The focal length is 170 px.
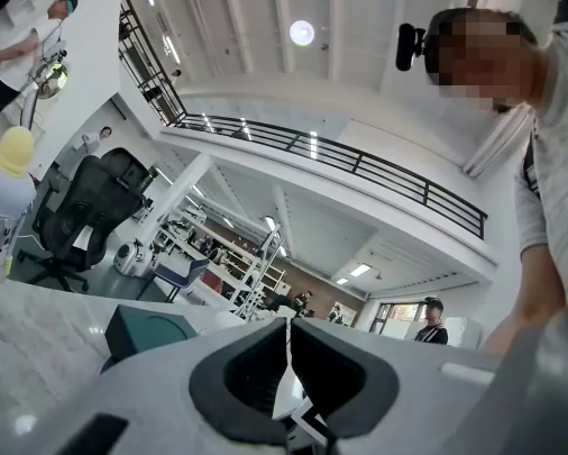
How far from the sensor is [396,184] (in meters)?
2.582

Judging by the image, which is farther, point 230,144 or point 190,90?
point 190,90

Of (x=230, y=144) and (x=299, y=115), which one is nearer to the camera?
(x=230, y=144)

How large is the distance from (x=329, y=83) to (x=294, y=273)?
6811 millimetres

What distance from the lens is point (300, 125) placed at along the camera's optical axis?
5.956 m

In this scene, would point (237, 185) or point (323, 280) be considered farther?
point (323, 280)

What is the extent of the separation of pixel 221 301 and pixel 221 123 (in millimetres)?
4256

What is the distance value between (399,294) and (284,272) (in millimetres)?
4248

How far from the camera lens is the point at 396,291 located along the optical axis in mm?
4563

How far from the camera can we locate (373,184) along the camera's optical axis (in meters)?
2.298

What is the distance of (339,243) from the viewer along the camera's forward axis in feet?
13.900

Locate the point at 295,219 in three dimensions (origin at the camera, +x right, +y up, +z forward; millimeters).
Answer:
(309, 210, 4421)

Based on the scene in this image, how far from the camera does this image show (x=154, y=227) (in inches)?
103.45

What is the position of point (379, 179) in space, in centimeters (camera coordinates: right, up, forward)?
(167.9, 86.1, 268.2)

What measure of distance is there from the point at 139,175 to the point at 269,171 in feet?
6.483

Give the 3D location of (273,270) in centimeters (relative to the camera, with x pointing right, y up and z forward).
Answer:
(-44.6, -176.8, 685.3)

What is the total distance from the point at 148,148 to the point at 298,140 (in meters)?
4.978

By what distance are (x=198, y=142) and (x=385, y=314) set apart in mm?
7741

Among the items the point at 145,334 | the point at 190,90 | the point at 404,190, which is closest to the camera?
the point at 145,334

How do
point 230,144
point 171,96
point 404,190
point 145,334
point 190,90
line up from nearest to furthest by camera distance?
point 145,334
point 404,190
point 230,144
point 171,96
point 190,90

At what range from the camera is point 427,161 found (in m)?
2.869

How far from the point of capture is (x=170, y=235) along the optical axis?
2.527 meters

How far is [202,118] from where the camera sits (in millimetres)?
4395
